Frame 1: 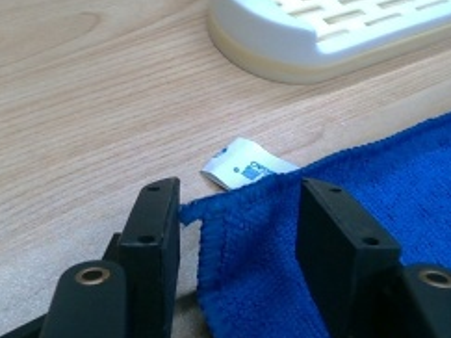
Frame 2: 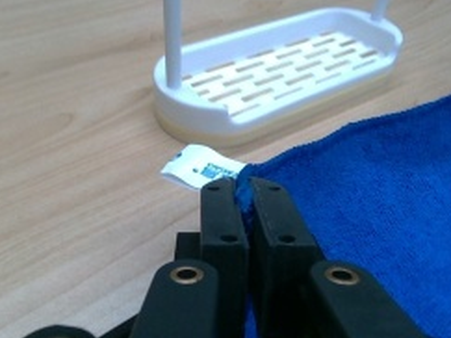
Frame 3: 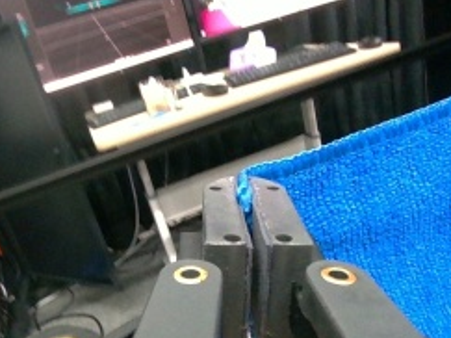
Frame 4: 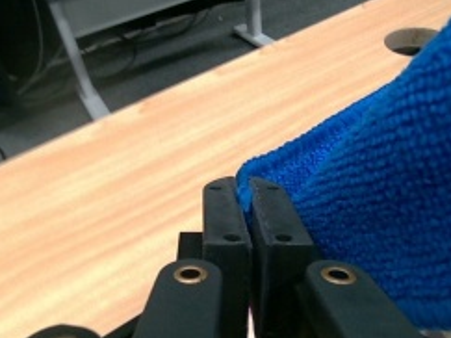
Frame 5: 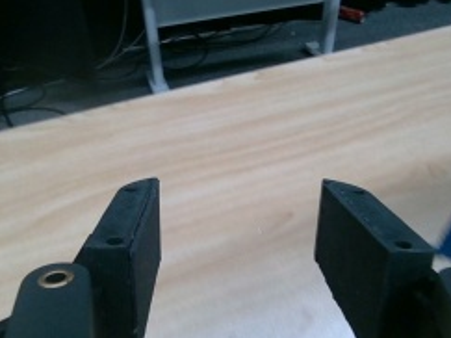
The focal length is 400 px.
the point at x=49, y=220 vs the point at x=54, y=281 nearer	The point at x=54, y=281.
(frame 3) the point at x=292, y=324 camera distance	7.8 cm.
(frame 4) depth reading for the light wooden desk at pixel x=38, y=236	23.0 cm.
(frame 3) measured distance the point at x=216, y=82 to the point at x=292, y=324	131.0 cm.
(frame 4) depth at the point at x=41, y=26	160.5 cm.
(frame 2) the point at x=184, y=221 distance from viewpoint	17.5 cm.
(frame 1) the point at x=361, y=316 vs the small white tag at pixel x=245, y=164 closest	The point at x=361, y=316.
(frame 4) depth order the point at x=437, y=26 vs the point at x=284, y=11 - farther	The point at x=284, y=11.
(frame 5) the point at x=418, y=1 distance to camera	232.9 cm.
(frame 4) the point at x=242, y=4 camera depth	203.9 cm.
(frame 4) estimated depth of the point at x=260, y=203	9.6 cm.
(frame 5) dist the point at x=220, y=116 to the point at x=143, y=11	124.8 cm.
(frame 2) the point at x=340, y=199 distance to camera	17.3 cm.
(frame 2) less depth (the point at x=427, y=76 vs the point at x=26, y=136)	The point at x=26, y=136.
